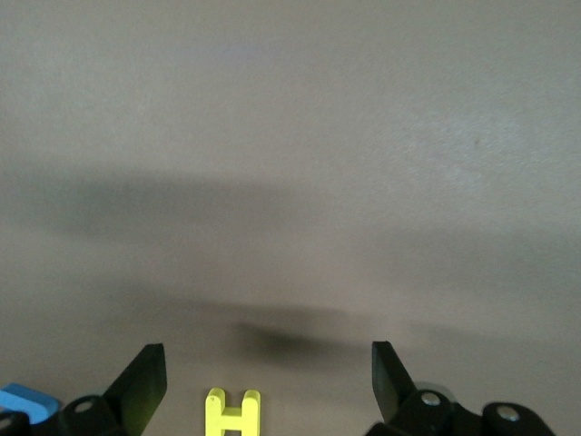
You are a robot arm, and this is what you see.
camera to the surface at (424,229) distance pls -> 18.5 cm
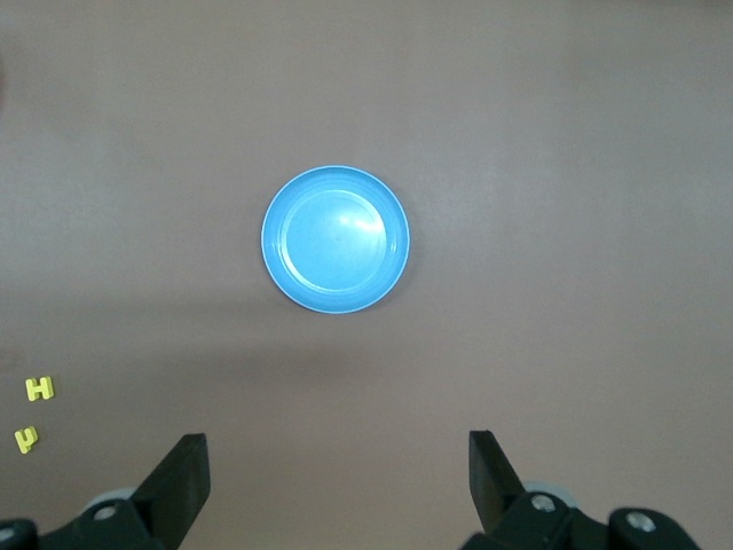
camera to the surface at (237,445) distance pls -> 63.5 cm
